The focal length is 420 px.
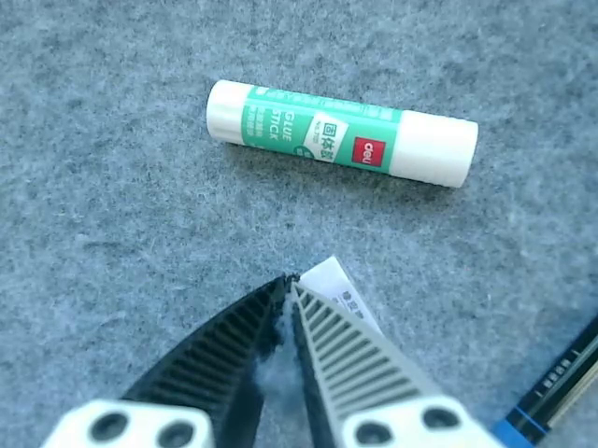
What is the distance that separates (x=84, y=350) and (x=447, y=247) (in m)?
0.129

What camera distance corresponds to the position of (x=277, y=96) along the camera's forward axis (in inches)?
5.29

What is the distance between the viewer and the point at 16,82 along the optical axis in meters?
0.163

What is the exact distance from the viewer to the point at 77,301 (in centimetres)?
15.1

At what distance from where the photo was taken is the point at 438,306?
132mm

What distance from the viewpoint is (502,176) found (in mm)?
131

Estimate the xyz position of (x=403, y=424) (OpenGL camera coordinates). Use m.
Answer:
(0.017, -0.034, -0.071)

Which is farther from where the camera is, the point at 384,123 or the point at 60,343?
the point at 60,343

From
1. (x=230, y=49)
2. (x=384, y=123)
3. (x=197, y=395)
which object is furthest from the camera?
(x=230, y=49)

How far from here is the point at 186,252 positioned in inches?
5.79

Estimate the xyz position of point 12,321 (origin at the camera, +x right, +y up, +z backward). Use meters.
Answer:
(-0.105, -0.036, -0.154)

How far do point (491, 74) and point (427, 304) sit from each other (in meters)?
0.076

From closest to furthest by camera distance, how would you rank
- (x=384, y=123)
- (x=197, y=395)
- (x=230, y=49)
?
1. (x=197, y=395)
2. (x=384, y=123)
3. (x=230, y=49)

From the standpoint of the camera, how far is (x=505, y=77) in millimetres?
134

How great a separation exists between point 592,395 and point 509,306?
34 mm

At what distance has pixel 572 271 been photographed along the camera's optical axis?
0.416 feet

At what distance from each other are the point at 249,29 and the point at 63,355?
0.436ft

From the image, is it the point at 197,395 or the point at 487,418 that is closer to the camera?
the point at 197,395

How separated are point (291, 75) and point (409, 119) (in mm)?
46

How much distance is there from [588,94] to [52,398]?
204mm

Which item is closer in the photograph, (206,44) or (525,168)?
(525,168)

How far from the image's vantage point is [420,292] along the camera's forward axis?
13.3cm

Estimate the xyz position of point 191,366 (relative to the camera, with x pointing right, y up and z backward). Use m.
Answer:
(-0.024, -0.031, -0.093)
